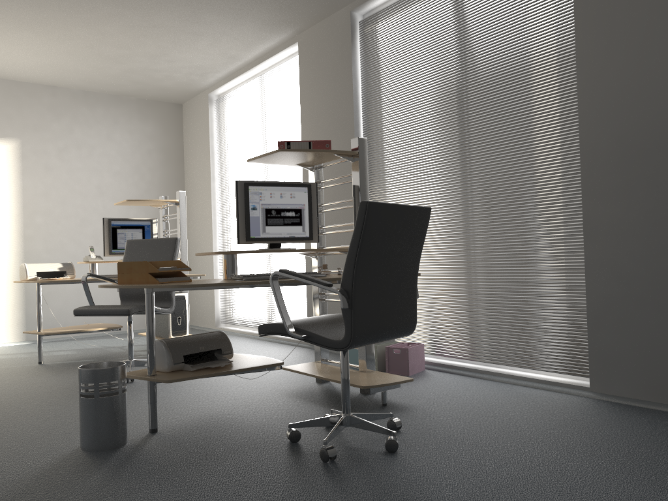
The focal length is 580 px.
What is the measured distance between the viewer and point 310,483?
2.13 m

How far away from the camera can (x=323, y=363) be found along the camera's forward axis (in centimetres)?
384

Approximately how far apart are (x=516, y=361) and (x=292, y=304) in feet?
8.64

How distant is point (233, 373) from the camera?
9.87 ft

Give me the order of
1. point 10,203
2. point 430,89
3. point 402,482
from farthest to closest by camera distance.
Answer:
point 10,203
point 430,89
point 402,482

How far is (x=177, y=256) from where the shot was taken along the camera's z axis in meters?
4.57

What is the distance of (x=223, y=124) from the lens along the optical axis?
23.0ft

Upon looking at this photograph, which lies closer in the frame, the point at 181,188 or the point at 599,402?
the point at 599,402

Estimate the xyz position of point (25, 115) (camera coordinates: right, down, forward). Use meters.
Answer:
(-3.54, -1.54, 6.62)

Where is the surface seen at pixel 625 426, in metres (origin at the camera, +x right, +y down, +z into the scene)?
(1.36, 0.82, 2.69)

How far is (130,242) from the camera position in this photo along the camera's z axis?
15.5 ft

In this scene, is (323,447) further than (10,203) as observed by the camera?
No

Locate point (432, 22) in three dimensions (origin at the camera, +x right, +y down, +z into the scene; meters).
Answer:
(0.72, -1.68, 4.27)

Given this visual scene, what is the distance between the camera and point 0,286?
21.1 feet

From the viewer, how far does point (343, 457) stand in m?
2.40

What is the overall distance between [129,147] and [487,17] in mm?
5012

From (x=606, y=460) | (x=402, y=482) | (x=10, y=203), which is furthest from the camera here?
(x=10, y=203)

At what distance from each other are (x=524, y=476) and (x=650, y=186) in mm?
1721

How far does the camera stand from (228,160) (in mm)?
7139

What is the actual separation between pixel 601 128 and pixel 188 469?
8.91 feet

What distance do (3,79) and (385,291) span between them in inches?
237

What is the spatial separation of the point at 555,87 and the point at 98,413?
10.1ft

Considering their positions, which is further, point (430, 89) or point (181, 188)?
point (181, 188)
